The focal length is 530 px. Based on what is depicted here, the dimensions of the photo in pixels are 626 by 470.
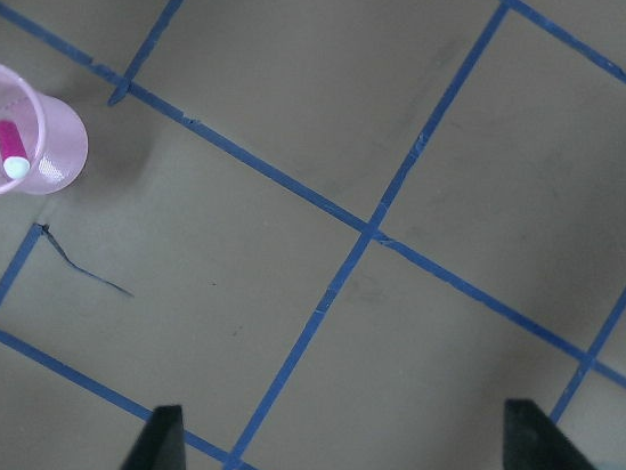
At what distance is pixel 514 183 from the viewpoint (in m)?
0.480

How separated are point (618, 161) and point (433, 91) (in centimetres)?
18.2

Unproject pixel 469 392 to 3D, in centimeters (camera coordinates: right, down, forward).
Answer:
(14.2, 14.4, 49.1)

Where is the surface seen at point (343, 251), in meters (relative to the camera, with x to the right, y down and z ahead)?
(0.027, 0.015, 0.472)

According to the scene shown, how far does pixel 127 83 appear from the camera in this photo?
17.56 inches

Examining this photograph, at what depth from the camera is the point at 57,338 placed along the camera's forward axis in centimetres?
45.7

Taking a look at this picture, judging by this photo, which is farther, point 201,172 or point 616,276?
point 616,276

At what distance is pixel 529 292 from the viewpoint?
48.9cm

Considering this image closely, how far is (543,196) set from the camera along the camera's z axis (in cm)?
48.3

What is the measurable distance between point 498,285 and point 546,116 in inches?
6.20

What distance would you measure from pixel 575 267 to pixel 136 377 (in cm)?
40.6

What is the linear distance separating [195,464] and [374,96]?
1.191 ft

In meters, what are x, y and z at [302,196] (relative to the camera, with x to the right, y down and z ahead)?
(-0.009, -0.034, 0.465)

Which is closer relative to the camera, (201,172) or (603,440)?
(201,172)

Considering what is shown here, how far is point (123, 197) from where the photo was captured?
1.485 ft

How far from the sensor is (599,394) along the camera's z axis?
501 mm

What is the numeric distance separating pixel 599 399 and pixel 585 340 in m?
0.059

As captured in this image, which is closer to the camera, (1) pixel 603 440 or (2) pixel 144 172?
(2) pixel 144 172

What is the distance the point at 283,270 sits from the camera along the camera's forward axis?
46.9 centimetres

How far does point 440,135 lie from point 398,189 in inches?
2.41

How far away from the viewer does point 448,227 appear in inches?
18.82
